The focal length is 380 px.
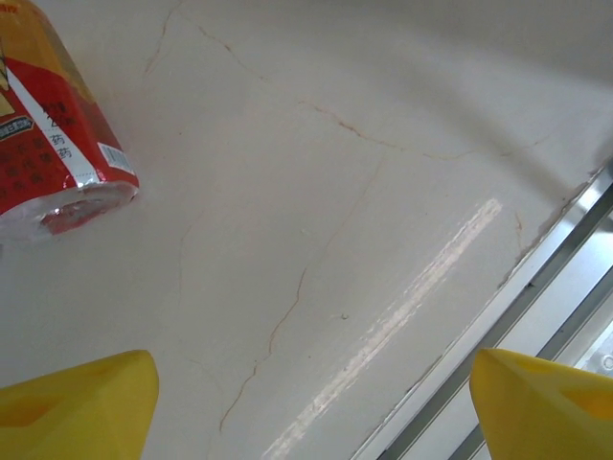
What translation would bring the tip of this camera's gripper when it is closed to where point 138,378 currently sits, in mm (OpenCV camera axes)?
(-40, -1, -8)

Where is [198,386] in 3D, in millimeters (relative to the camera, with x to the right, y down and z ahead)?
(-56, 82, 195)

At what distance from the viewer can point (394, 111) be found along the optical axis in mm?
199

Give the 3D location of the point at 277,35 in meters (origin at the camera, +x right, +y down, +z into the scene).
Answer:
(-0.016, -0.102, 0.197)

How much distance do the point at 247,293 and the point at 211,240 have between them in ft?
0.110

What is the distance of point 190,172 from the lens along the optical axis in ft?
0.641

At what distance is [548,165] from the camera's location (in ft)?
0.665

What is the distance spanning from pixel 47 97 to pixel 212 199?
8.1cm

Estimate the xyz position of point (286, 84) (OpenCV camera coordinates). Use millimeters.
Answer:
(-11, -76, 197)

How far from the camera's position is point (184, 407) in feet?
0.640

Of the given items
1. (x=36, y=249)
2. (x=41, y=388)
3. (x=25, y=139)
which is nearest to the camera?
(x=41, y=388)

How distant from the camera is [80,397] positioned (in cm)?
6.8

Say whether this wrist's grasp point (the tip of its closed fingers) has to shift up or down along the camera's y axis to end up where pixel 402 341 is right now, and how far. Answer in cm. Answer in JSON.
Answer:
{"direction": "down", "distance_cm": 2.5}

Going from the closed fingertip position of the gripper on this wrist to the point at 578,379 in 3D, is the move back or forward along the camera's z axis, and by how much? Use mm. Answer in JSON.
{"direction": "back", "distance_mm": 21}

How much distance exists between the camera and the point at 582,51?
0.204 m

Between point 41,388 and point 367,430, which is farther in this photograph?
point 367,430

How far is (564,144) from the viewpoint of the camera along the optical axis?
8.00 inches

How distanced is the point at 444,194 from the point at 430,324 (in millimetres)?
70

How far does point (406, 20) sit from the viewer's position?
0.656 ft

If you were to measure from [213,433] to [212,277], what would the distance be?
3.22 inches

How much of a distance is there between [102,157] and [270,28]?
109 millimetres

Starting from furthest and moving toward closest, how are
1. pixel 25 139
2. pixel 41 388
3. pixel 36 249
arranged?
pixel 36 249 → pixel 25 139 → pixel 41 388

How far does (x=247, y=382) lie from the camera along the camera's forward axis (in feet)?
0.644

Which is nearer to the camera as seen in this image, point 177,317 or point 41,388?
point 41,388

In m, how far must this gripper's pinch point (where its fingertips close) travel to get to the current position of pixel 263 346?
0.109

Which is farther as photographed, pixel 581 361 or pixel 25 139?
pixel 581 361

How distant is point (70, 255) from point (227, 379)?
0.339 feet
